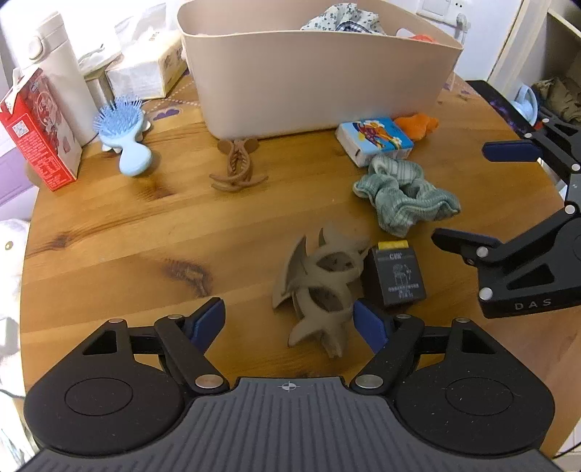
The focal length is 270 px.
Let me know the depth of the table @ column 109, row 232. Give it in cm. 20.1
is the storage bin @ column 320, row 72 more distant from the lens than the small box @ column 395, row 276 yes
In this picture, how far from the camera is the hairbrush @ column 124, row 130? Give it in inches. 9.1
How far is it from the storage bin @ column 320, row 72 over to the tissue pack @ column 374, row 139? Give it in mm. 85
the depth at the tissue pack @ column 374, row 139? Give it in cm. 23.8
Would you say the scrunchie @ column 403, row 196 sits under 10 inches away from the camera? yes
